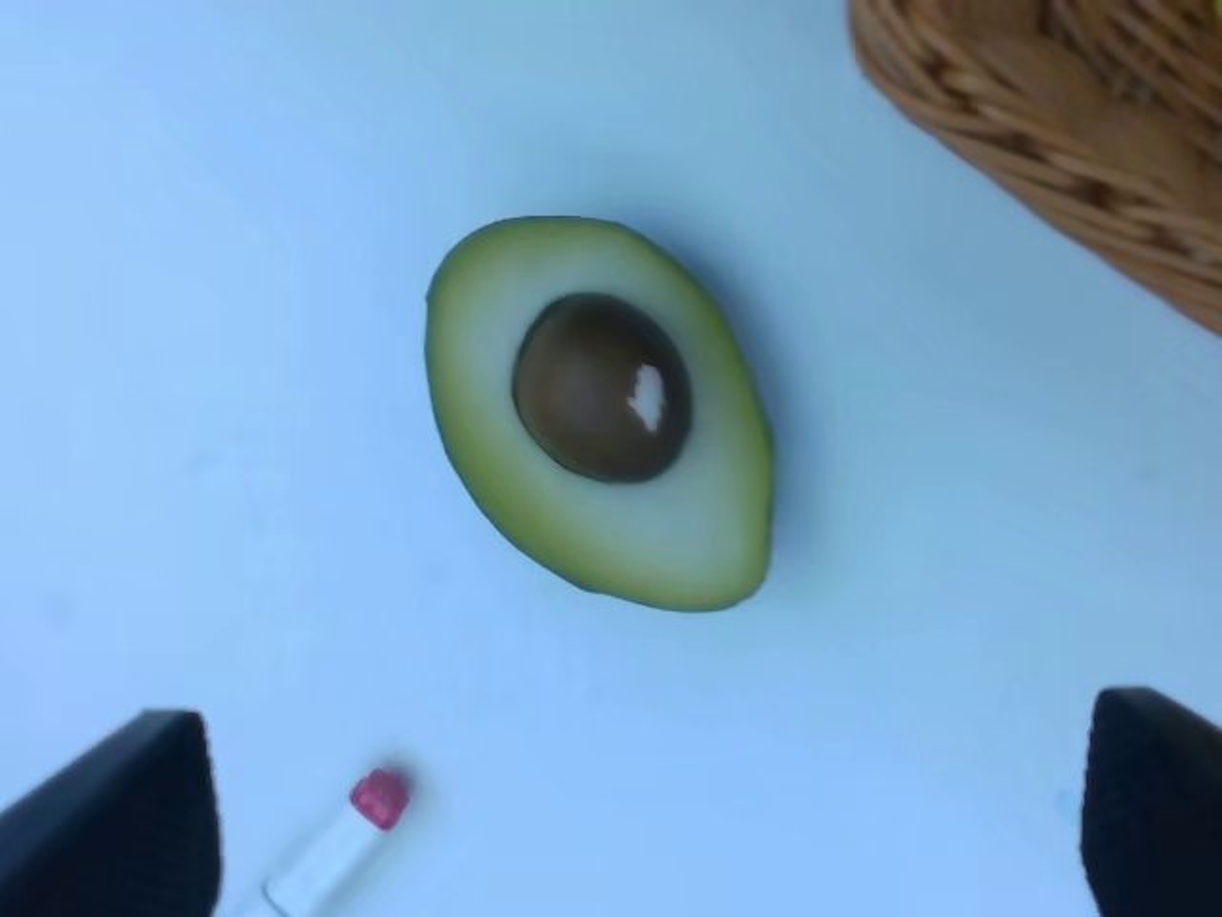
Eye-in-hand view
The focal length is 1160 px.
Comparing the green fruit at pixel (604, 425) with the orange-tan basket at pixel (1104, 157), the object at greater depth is the green fruit.
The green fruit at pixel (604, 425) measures 0.07m across.
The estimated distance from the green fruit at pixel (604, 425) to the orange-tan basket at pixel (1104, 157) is 0.10m.
